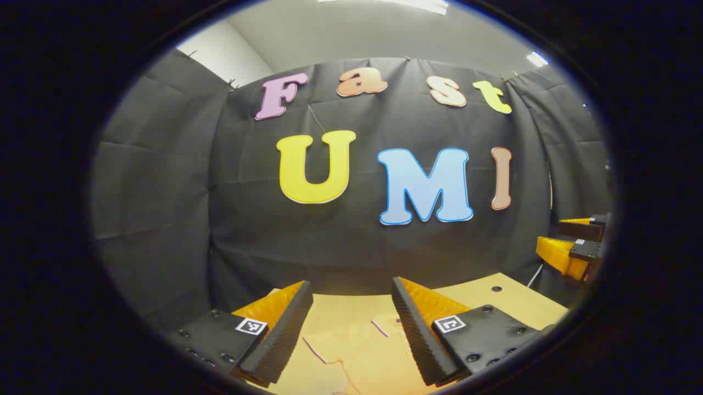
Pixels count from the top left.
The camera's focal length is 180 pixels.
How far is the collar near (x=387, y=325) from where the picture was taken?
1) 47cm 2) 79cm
1) 47cm
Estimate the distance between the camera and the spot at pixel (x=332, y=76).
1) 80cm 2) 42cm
1) 80cm
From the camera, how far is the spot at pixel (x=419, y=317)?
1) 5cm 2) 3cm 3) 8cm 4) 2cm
3) 8cm
